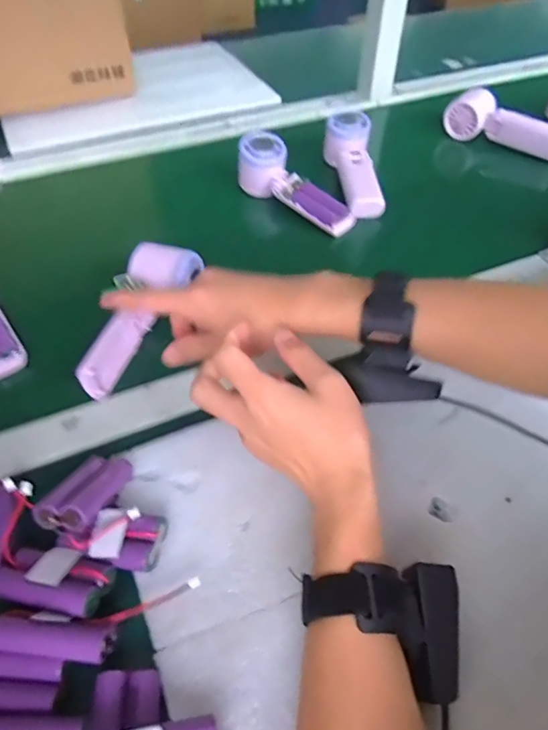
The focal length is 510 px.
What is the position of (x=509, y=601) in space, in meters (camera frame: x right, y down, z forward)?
(0.151, 0.152, 0.328)

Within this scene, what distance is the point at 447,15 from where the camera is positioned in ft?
4.050

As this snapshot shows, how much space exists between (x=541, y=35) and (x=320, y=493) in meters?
1.356

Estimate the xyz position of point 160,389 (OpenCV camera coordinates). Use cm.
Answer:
(-9.7, 2.1, 43.7)

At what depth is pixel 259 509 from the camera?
1.178 ft

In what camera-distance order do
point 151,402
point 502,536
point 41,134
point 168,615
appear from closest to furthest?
1. point 168,615
2. point 502,536
3. point 151,402
4. point 41,134

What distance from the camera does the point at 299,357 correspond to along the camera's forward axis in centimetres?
33.5

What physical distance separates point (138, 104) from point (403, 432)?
0.659 meters

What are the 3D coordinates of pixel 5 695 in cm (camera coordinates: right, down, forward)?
(-14.9, 18.3, 28.4)

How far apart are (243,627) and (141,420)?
178 mm

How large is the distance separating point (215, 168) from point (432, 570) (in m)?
0.579

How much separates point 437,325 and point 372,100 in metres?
0.606

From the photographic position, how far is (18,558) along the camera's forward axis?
12.94 inches

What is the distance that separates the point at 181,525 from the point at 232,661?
90 mm

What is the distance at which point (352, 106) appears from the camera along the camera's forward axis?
79.2 cm

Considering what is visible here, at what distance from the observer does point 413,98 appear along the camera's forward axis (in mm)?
824

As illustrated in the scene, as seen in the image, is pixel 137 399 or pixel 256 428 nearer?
pixel 256 428

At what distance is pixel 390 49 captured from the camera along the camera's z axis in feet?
2.486

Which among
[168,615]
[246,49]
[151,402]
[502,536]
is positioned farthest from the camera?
[246,49]

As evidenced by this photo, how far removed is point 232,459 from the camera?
38.0cm

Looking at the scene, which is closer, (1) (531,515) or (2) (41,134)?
(1) (531,515)

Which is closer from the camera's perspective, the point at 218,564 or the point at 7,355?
the point at 218,564

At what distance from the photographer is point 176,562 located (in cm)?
33.5
